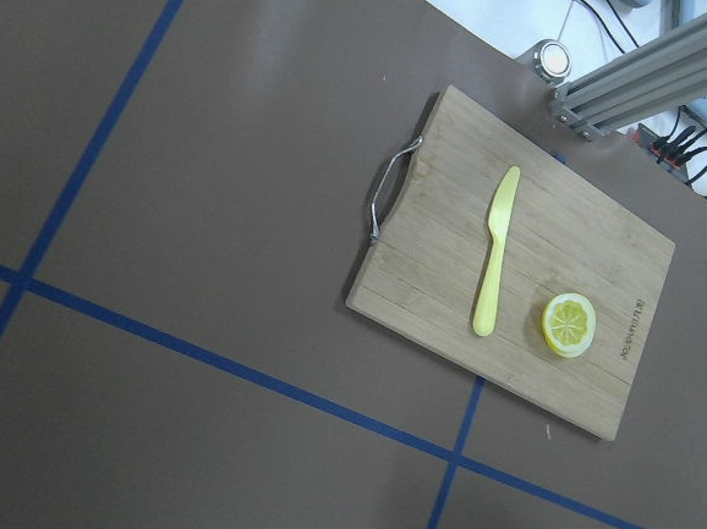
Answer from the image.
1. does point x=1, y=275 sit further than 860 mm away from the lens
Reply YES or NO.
NO.
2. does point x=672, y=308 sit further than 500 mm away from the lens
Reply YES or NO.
YES.
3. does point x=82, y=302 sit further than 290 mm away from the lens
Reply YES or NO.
YES.
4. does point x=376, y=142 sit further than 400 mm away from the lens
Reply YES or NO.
YES.
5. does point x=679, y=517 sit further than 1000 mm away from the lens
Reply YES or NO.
NO.
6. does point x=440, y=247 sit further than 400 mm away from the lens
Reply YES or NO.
YES.
